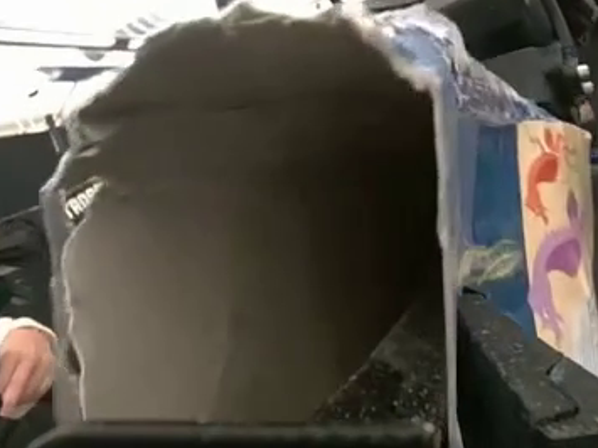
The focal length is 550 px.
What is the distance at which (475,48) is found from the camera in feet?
1.00

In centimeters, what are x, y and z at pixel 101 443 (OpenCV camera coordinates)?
(-1.2, 1.4, 3.7)

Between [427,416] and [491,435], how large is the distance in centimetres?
2.1

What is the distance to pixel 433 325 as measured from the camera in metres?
0.08

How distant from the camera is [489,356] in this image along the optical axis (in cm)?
7.1

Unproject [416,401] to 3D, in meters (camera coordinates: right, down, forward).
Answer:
(0.013, 0.020, 0.060)

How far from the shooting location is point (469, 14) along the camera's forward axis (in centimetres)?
29.6

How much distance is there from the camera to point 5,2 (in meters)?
3.30

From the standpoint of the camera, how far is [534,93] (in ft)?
0.86

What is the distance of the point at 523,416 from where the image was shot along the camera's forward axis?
0.191ft

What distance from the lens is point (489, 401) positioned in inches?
2.80

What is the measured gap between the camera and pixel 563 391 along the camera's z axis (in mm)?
59

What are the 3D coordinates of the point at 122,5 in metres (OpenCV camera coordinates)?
(-1.134, -1.431, 3.743)
